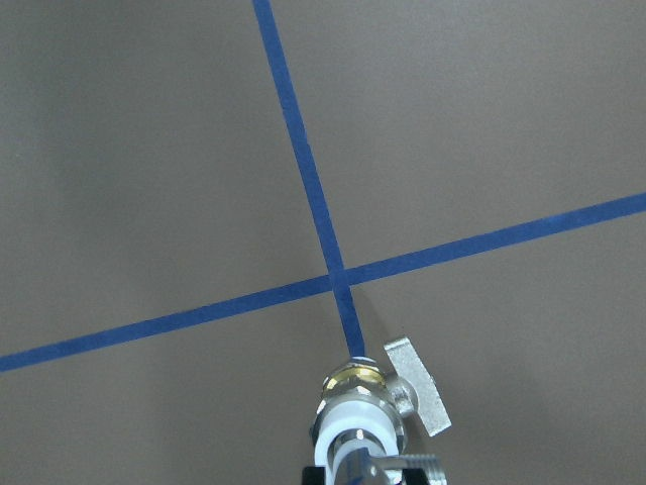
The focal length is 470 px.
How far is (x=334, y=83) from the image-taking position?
277 millimetres

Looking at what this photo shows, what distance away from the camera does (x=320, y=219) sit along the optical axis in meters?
0.279

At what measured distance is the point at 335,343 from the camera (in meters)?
0.279

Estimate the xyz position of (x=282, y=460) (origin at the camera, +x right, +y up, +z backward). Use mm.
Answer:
(-25, -134, -285)

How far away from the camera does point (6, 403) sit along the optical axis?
30.7cm

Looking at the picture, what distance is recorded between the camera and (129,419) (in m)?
0.296

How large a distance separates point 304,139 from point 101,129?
0.131 meters

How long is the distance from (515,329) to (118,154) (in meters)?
0.263

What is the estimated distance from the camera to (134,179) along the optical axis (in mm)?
293

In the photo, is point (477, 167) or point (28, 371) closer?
point (477, 167)

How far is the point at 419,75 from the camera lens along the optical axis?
0.271 m

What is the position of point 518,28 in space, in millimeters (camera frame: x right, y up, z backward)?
(111, 120, -264)

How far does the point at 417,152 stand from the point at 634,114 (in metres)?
0.120

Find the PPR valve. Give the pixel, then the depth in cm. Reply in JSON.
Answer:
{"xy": [358, 414], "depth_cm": 19.0}

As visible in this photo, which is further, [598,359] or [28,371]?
[28,371]

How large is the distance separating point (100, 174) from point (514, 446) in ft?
0.984

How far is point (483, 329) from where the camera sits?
26.9 cm

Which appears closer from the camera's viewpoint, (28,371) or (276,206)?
(276,206)
